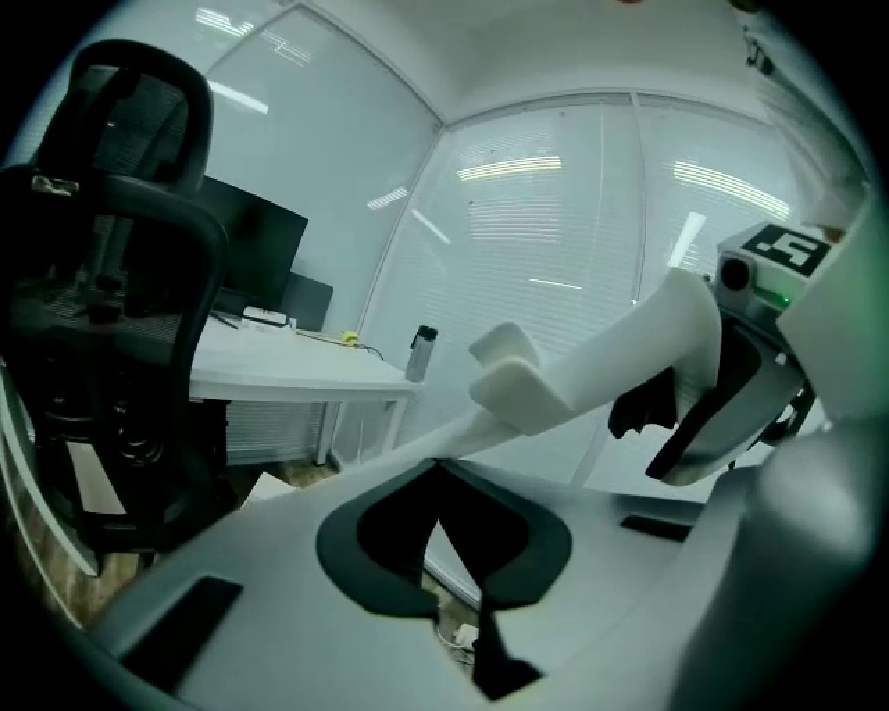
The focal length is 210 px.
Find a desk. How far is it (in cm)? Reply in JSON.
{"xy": [292, 371], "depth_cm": 43.8}
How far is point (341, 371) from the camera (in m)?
0.573
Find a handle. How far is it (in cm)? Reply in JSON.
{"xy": [611, 368], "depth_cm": 5.0}
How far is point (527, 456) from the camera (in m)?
0.584
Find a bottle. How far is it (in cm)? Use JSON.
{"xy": [421, 350], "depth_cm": 74.3}
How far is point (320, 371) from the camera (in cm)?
51.4
